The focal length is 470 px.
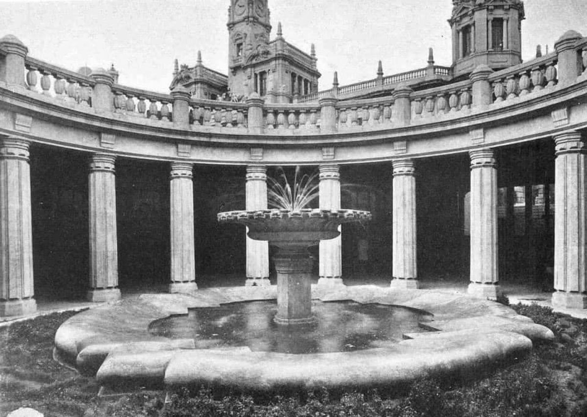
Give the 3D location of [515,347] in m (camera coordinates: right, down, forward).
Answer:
(2.63, 1.64, 5.60)

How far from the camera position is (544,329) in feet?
21.1

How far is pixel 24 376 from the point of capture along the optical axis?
6035 millimetres

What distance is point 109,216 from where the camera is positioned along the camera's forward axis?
1237cm

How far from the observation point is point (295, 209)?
711cm

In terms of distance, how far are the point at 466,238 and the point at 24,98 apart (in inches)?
645

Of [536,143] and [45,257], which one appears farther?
[45,257]

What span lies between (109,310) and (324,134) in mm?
8485

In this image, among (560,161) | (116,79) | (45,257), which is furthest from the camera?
(116,79)

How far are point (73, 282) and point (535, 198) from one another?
57.4 feet

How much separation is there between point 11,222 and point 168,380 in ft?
24.8

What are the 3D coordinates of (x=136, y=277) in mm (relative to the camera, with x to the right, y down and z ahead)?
(-6058, 2665, 18266)

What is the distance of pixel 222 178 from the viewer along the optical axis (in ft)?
62.3

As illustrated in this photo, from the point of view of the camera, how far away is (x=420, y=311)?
8812 millimetres

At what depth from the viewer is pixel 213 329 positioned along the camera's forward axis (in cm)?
761

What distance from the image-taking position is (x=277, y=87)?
5159cm

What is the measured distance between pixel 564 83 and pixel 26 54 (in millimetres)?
11830

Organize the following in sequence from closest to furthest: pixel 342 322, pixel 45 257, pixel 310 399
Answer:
pixel 310 399
pixel 342 322
pixel 45 257

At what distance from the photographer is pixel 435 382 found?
4676mm

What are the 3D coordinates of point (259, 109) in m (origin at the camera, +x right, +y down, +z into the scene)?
(-1.03, -3.04, 14.55)

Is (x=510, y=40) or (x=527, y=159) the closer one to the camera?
(x=527, y=159)

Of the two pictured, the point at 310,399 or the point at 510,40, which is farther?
the point at 510,40

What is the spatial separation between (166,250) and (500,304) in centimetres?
1397
